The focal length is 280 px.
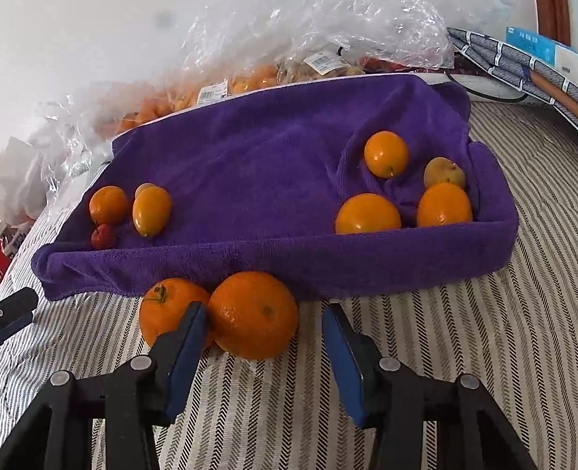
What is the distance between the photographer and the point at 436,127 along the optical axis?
186 millimetres

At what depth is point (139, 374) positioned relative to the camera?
0.214ft

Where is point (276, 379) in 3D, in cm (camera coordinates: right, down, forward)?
(-0.5, 6.8, 12.1)

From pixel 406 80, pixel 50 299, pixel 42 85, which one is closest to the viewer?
pixel 50 299

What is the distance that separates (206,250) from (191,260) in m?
0.010

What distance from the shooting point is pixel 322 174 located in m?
0.201

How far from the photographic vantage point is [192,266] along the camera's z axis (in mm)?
137

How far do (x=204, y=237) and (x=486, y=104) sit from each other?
330 millimetres

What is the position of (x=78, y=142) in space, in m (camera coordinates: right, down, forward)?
(-0.296, -0.134, 0.304)

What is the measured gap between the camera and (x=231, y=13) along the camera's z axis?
12.41 inches

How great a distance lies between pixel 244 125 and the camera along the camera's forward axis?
27.5cm

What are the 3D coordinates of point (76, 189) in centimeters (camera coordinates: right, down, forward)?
(-29.1, -6.4, 30.6)

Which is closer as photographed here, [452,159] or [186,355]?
[186,355]

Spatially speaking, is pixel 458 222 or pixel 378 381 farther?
pixel 458 222

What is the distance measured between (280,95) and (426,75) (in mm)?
161

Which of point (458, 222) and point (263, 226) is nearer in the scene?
point (458, 222)

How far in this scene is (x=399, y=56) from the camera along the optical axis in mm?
245

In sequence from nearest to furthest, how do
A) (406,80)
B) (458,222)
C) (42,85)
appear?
(458,222)
(406,80)
(42,85)

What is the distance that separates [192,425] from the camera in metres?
0.110

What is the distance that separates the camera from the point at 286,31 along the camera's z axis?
12.65 inches

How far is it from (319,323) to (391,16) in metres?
0.341

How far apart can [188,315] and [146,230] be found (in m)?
0.118

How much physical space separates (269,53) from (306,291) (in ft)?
1.153
